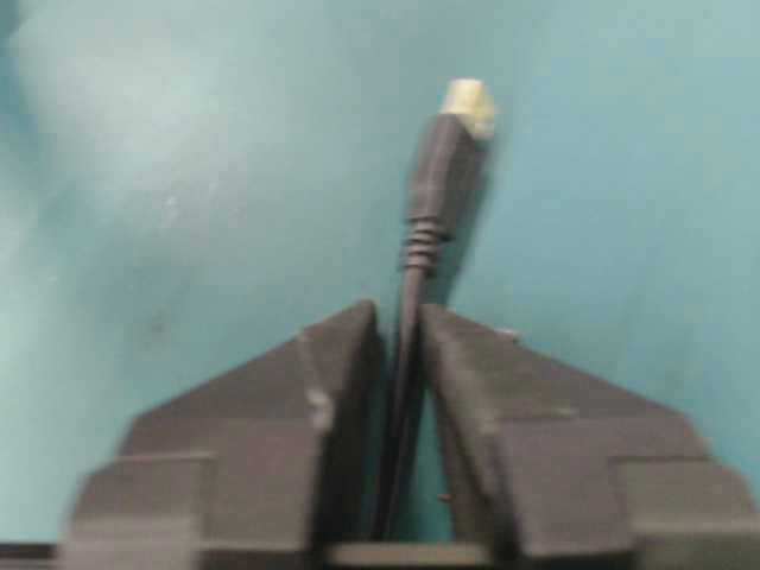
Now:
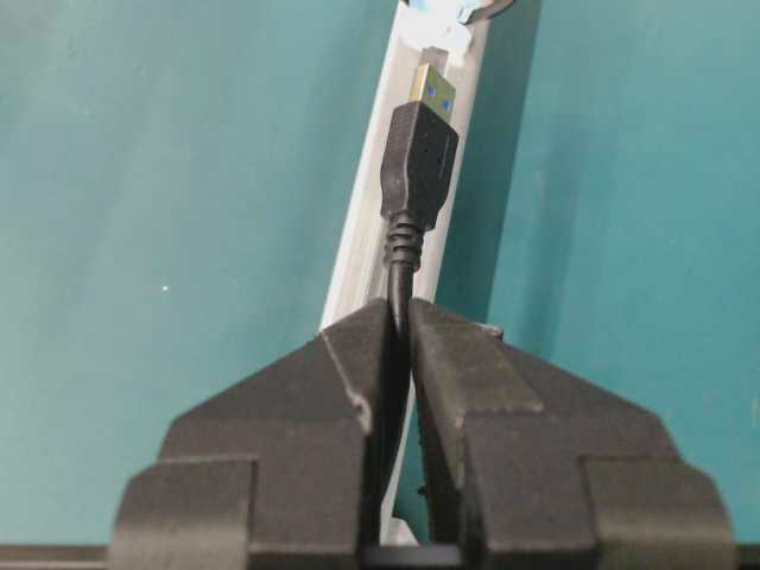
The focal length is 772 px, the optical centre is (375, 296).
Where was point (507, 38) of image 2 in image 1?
out of view
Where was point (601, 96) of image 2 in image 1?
out of view
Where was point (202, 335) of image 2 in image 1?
out of view
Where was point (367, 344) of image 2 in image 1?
on the gripper
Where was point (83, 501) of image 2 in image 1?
out of view
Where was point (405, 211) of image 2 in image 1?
moved
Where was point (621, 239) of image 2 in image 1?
out of view
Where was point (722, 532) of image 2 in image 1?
on the gripper
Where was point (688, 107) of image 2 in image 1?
out of view
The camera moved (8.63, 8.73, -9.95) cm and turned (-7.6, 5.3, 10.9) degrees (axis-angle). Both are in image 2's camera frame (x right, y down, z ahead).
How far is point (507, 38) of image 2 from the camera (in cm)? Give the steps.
Same point in image 1: out of view, so can't triangulate
Depth ≈ 27.7 cm
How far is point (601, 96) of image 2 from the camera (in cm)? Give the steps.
Same point in image 1: out of view, so can't triangulate
Depth ≈ 27.4 cm
